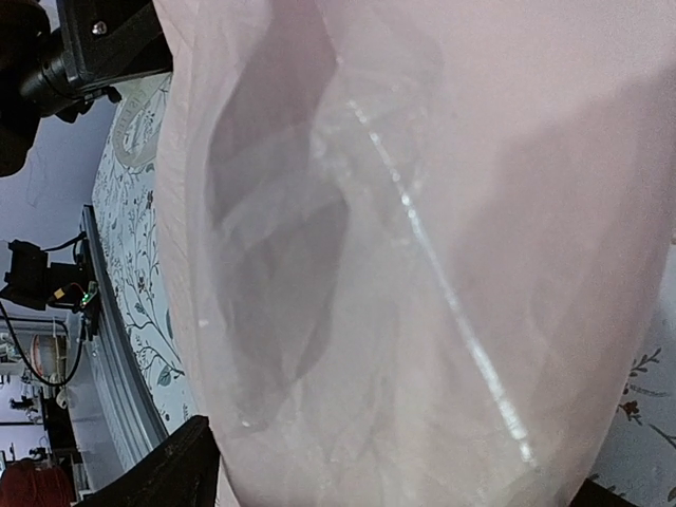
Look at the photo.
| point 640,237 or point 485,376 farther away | Point 485,376 |
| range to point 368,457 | 113 mm |
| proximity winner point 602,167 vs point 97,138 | Point 602,167 |
